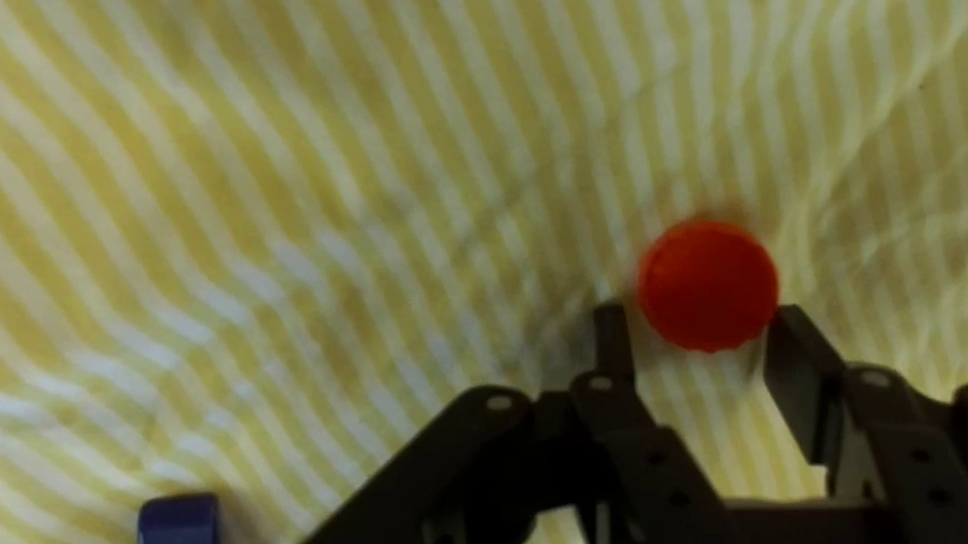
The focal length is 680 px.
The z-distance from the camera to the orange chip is sixteen centimetres.
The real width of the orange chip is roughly three centimetres.
